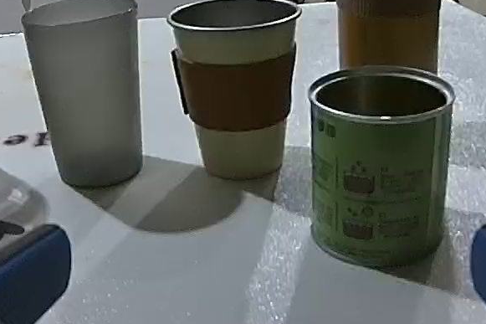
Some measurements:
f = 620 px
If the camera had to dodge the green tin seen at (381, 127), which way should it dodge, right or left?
left
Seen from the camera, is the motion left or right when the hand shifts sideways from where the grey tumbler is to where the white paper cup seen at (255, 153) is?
right
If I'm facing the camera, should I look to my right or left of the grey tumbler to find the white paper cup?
left
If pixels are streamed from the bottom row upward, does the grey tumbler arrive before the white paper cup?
no
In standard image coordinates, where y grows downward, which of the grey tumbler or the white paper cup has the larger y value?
the white paper cup
